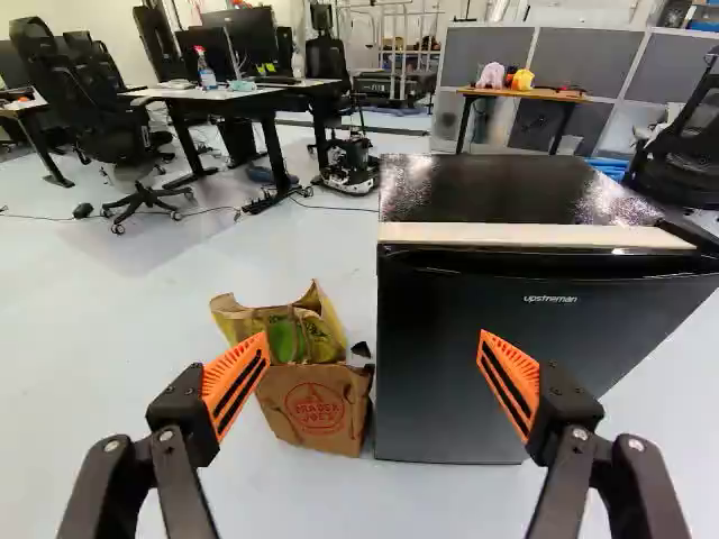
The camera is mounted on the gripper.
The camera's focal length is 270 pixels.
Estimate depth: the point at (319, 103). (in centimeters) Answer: 205.2 centimeters
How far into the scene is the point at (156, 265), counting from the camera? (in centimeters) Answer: 156.7 centimeters
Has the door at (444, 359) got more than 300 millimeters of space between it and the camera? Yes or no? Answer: yes
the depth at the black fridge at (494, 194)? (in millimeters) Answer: 449 millimeters
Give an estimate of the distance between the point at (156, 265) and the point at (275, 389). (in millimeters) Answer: 1341 millimeters
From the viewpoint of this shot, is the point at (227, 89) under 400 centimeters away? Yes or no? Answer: yes
